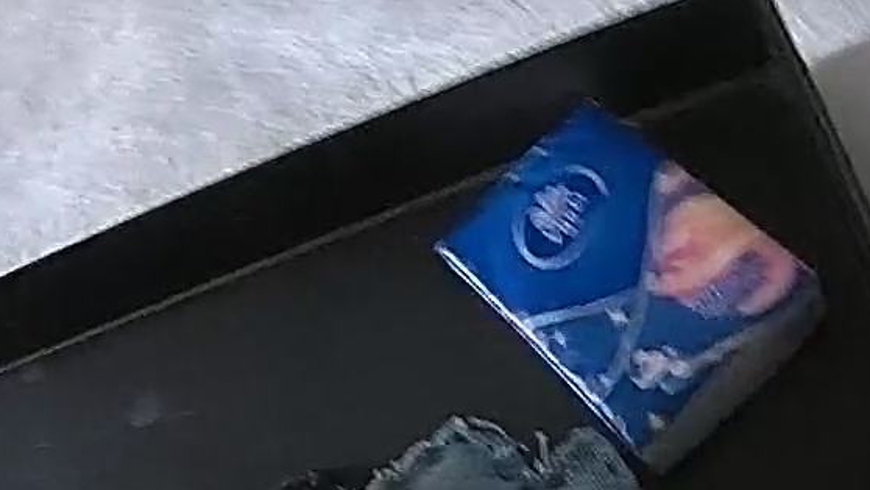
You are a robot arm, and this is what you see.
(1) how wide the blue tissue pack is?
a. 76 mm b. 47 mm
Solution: b. 47 mm
